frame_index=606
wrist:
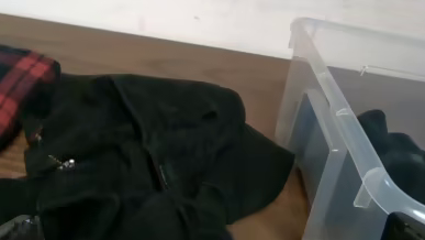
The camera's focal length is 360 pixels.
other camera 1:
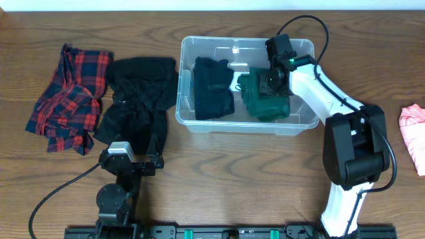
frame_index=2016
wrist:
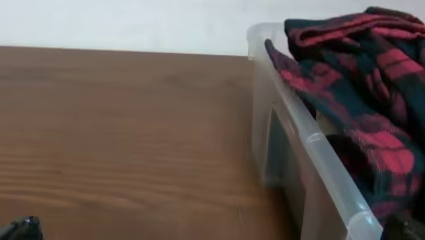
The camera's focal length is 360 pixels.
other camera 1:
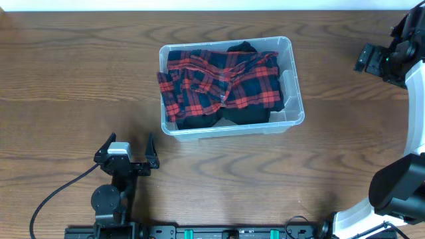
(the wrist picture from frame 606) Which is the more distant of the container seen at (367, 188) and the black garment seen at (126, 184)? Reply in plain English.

Probably the black garment.

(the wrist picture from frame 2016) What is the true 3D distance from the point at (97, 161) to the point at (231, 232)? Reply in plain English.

Close to 160mm.

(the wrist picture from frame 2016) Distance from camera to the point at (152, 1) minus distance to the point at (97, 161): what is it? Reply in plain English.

The point at (152, 1) is 187mm farther back.

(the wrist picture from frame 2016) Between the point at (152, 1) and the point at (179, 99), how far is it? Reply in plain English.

About 184mm apart.

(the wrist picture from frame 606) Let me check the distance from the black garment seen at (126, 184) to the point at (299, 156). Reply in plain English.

approx 189mm

